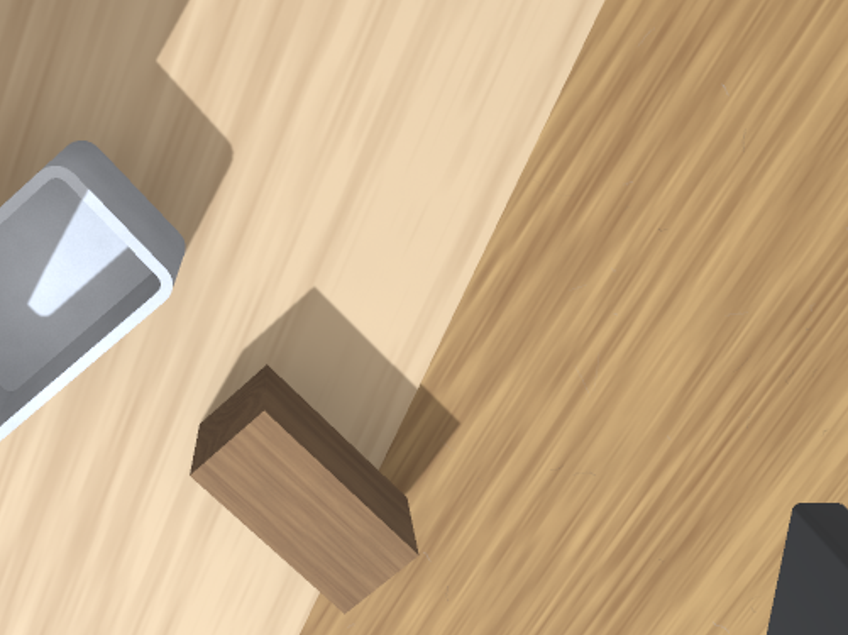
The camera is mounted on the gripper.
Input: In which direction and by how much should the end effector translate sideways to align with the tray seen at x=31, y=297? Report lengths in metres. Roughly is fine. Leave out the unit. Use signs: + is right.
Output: -0.10
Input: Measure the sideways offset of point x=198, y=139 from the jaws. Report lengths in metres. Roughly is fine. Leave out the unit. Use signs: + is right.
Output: -0.04
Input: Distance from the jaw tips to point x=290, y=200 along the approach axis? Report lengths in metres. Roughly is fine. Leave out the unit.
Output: 0.25
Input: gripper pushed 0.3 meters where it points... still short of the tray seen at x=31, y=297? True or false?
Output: false
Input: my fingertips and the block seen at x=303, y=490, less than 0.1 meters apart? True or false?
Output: false
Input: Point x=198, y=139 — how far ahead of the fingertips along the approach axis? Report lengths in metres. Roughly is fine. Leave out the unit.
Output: 0.25
